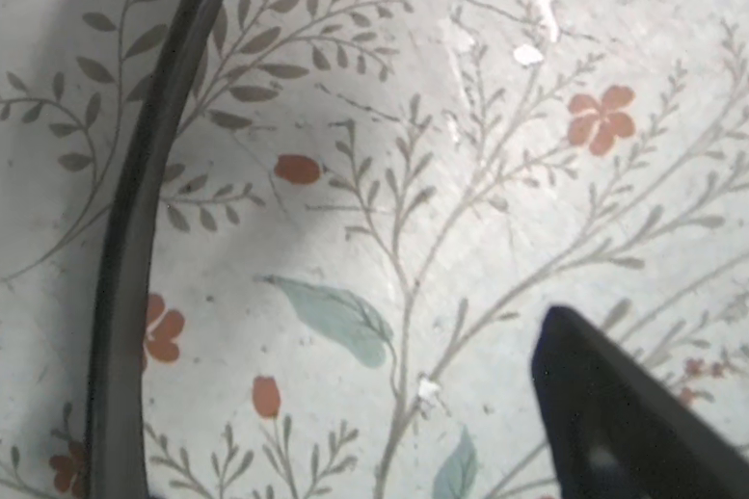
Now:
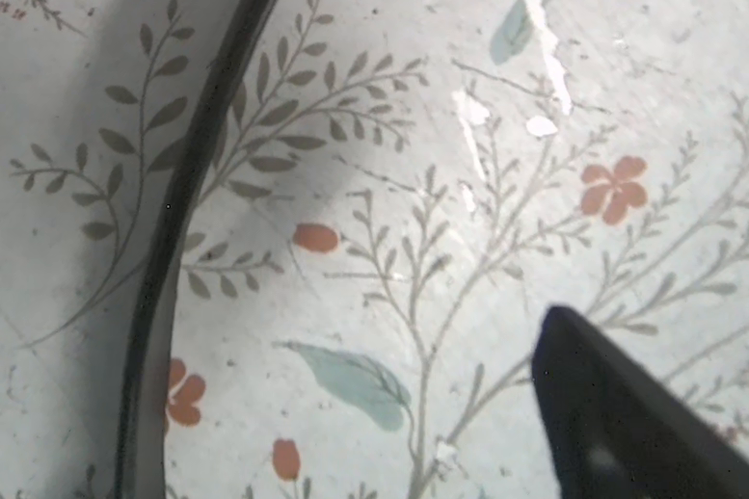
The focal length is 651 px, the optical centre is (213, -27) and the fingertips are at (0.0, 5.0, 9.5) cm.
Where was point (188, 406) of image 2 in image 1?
[167, 342]
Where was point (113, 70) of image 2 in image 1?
out of view
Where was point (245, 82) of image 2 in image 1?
[224, 8]
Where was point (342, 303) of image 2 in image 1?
[324, 237]
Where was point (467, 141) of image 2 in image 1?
[452, 69]
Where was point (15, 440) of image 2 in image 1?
out of view
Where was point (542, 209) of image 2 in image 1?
[528, 140]
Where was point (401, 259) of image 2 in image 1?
[384, 191]
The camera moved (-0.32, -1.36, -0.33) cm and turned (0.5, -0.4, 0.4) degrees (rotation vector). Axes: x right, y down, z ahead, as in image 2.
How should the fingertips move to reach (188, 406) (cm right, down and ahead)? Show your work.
Match in image 1: (167, 342)
Lens distortion: small
Corrected for the turn = (167, 342) rotated by (-0.5, 0.4, -0.4) degrees = (174, 350)
Shift in y = 350 - 406 = -56 px
Pixels from centre = 350 - (-27) = 377 px
Depth = (focal length * move down - pixels from centre * move ahead) / shift = (651 * (-1.36) - 377 * (-0.33)) / (-56) = (-885.36 - (-124.41)) / (-56) = -760.95 / (-56) = 13.6 cm
Right of the camera ≈ -0.5 cm
Down from the camera ≈ 8.5 cm
From the fingertips = (right, down, depth) - fingertips = (-0.5, 8.5, 13.6) - (0.0, 5.0, 9.5) = (-0.5, 3.5, 4.1) cm
Would the fingertips close on that exact spot? no
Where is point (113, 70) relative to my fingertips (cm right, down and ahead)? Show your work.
Match in image 1: out of view, so can't triangulate
Depth by eye ≈ 13.9 cm
Right of the camera ≈ -2.1 cm
Down from the camera ≈ 1.9 cm
From the fingertips = (right, down, depth) - fingertips = (-2.1, 1.9, 13.9) - (0.0, 5.0, 9.5) = (-2.1, -3.1, 4.4) cm
Would the fingertips close on that exact spot? no
